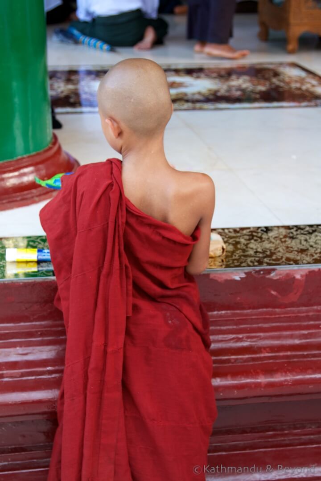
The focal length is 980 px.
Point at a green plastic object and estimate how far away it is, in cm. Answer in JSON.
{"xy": [52, 181], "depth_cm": 261.0}
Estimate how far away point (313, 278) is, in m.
2.30
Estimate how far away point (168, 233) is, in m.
1.92
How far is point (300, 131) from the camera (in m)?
3.24
